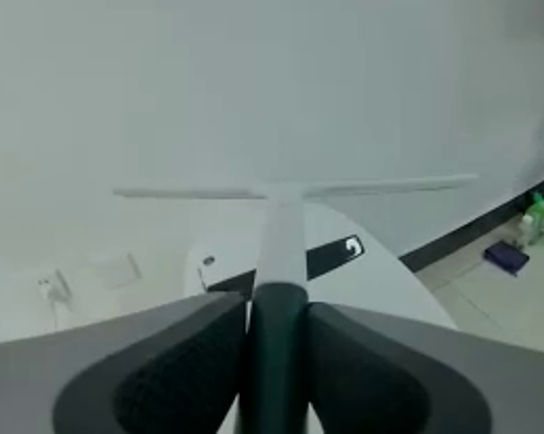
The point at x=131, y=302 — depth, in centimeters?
It's roughly 79.9 cm from the lens.

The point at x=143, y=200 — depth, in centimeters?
It's roughly 68.2 cm from the lens.

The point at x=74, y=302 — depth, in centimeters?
It's roughly 75.3 cm from the lens.

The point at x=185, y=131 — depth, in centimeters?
It's roughly 63.0 cm from the lens.

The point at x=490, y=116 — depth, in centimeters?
It's roughly 92.4 cm from the lens.

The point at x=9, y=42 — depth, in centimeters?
It's roughly 43.5 cm from the lens.

